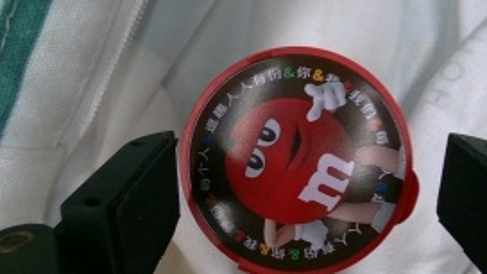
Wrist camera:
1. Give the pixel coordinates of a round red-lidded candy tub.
(299, 162)
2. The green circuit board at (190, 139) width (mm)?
The camera can't see the green circuit board from here.
